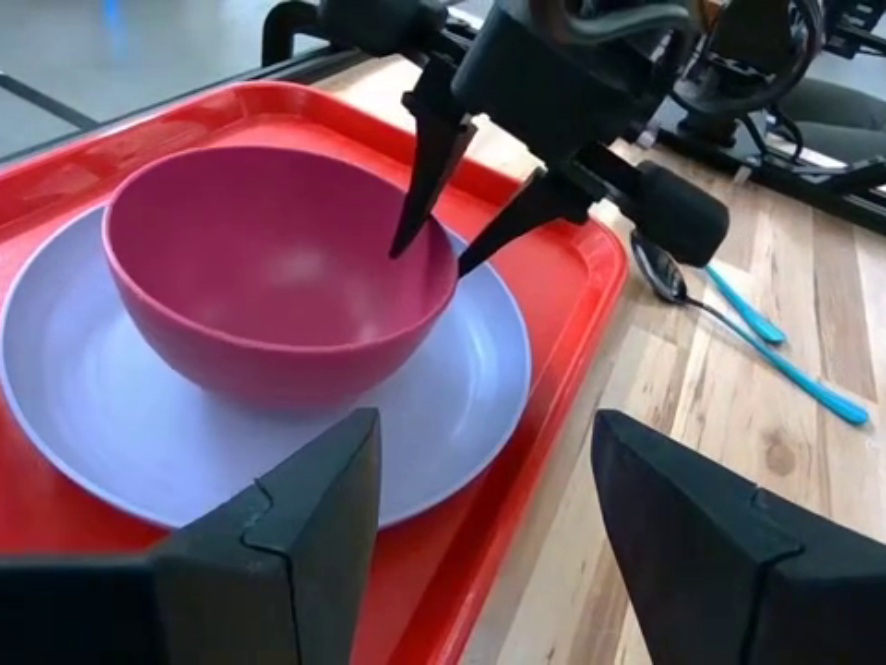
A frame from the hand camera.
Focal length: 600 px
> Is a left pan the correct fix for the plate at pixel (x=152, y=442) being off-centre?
Yes.
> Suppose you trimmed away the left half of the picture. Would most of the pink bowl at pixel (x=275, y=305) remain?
No.
